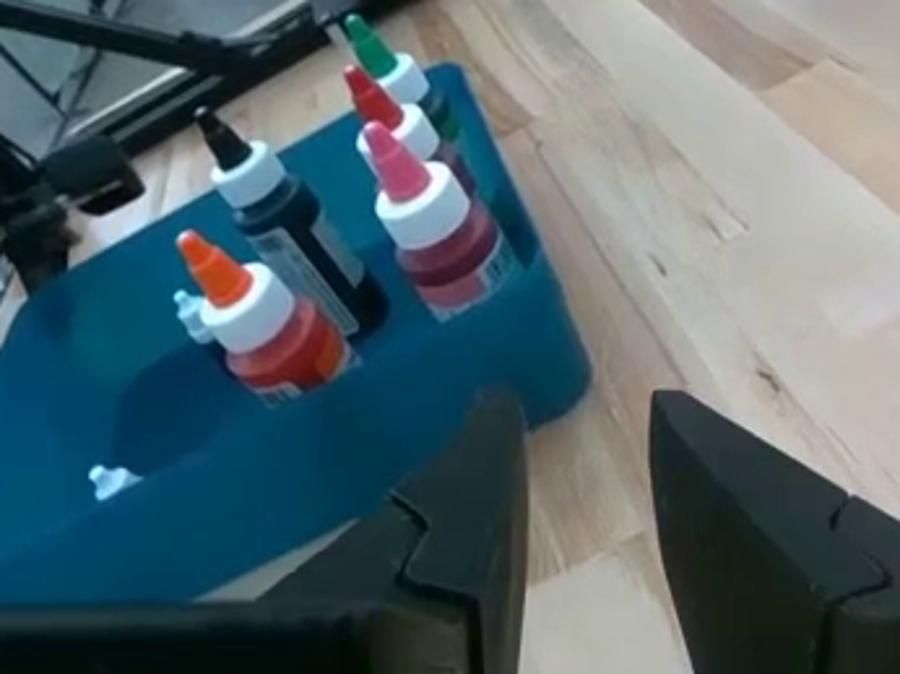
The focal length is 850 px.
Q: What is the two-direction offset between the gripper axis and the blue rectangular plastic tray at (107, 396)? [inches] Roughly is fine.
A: left by 8 inches, down by 6 inches
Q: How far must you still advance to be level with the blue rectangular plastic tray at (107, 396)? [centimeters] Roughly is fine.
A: 28 centimeters
